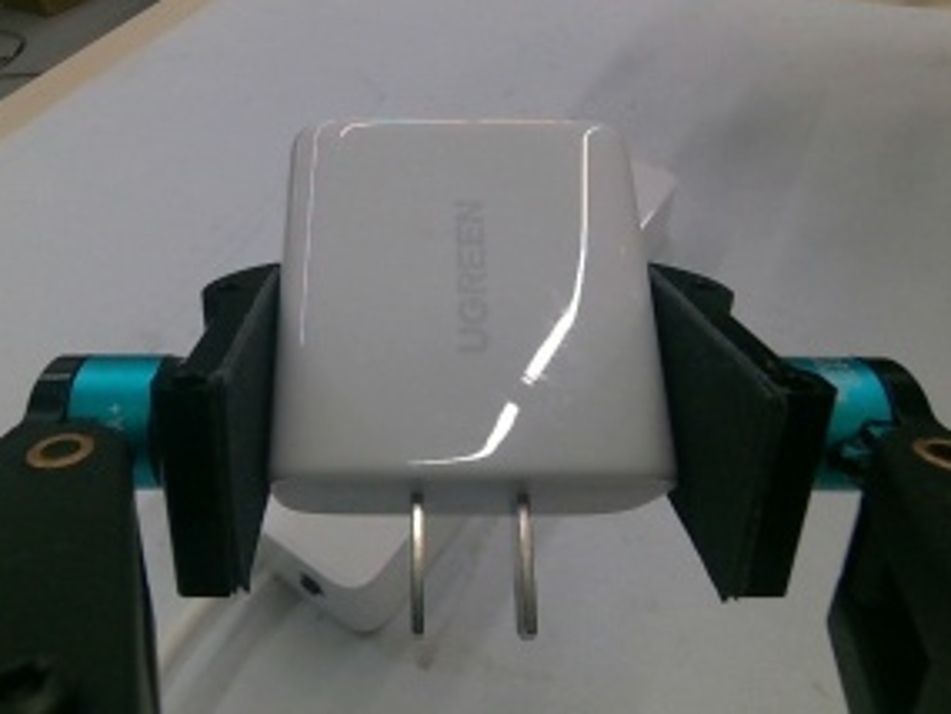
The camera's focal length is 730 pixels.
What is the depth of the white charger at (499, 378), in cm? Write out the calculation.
Physical span ≈ 4.8 cm
Edges: (278, 378), (659, 378)
Span in pixels = 659 - 278 = 381 px
Depth = focal length * physical span / span in pixels = 730 * 4.8 / 381 = 9.2 cm
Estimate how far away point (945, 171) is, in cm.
33.6
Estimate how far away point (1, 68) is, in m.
2.464
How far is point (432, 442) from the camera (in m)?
0.088
